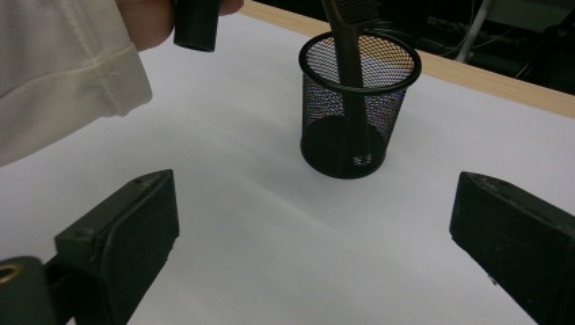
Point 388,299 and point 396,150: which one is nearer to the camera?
point 388,299
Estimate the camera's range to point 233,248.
8.8 inches
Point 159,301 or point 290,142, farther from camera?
point 290,142
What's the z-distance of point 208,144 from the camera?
11.8 inches
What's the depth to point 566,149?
11.2 inches
